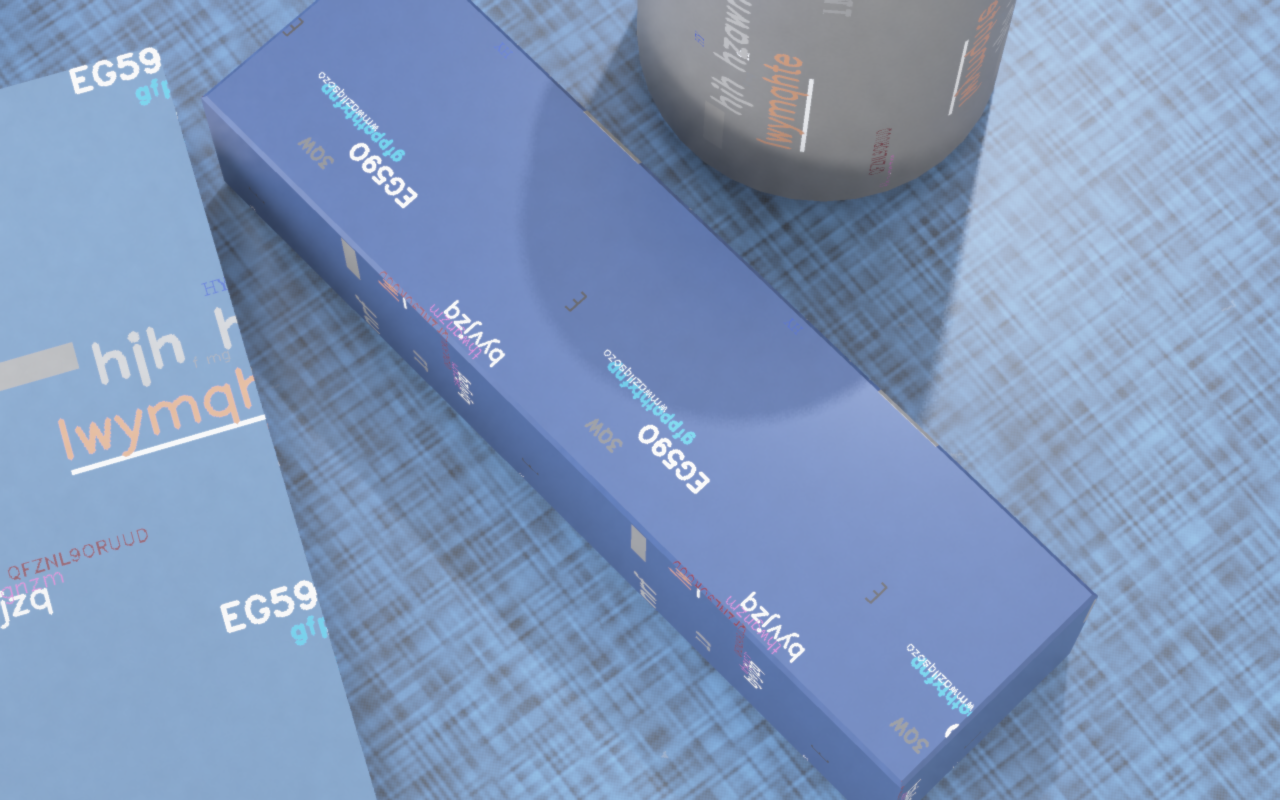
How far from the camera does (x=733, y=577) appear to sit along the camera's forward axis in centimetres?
55.5

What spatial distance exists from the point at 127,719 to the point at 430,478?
7.6cm

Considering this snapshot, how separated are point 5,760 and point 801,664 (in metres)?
0.134

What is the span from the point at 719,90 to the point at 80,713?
0.505 feet

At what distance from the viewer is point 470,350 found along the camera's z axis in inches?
22.38

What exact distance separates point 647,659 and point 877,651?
5.5 centimetres

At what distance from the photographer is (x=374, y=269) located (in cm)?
57.4

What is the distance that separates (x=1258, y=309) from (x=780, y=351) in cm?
10.1

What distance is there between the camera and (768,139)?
1.941 feet

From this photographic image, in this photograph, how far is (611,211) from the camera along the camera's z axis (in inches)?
22.72

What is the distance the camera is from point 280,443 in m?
0.604

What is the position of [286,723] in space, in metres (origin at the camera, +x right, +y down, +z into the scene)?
(-0.059, 0.054, 0.559)

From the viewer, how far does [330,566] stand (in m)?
0.596

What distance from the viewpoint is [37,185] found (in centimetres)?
59.1

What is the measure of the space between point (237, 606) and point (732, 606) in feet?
0.278

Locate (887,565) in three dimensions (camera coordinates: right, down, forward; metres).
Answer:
(0.041, 0.028, 0.556)

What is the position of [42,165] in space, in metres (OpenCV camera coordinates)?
(-0.106, -0.042, 0.592)

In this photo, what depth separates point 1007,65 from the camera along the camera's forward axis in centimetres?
63.0
